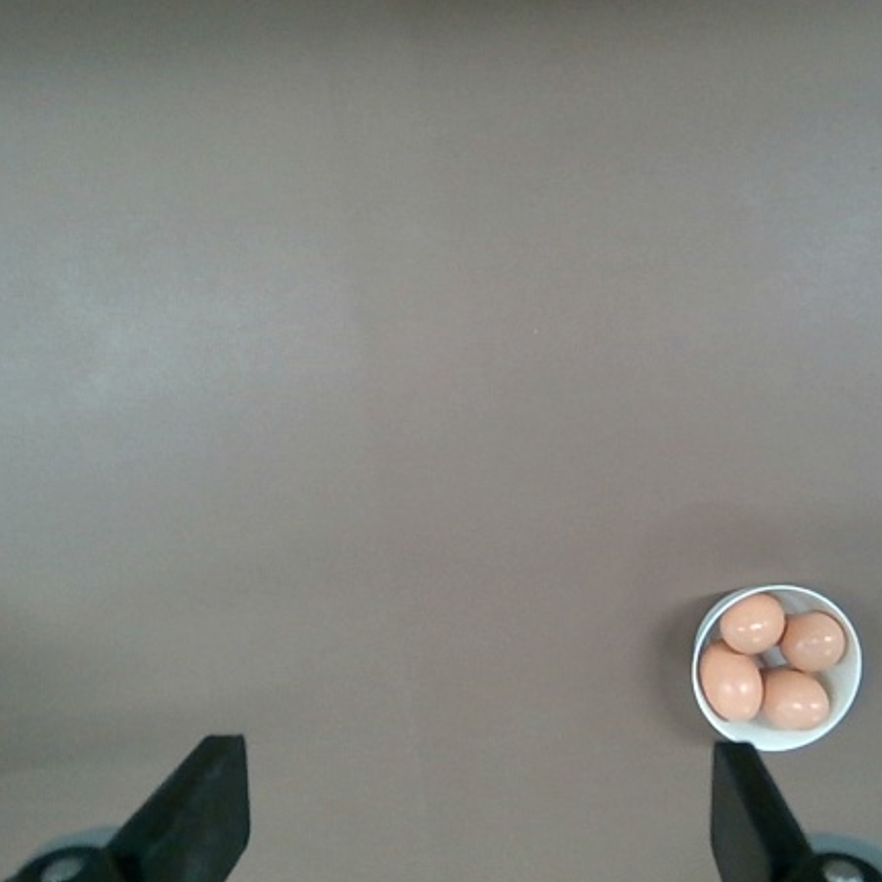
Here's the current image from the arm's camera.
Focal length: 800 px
lateral correction for the brown egg at (x=795, y=702) ... Right
the brown egg at (x=795, y=702) along-axis offset from the gripper tips ... 14.1 inches
